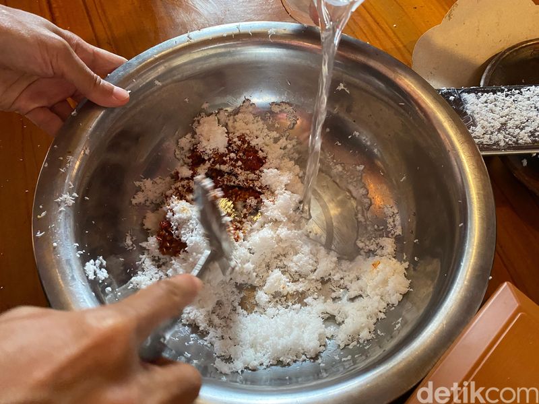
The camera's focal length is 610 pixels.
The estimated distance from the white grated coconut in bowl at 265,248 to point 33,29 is 8.9 inches.
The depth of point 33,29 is 16.6 inches.
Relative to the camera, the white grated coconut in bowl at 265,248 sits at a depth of 18.3 inches.
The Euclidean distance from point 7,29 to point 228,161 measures 7.2 inches.
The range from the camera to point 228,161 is 19.4 inches.
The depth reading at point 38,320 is 12.1 inches.
